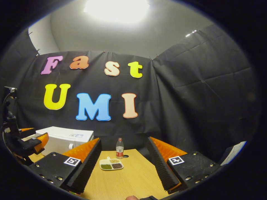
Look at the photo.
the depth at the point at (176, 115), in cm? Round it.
78 cm

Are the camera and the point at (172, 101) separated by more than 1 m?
no

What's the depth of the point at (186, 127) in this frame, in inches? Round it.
26 in

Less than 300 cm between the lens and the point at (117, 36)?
yes

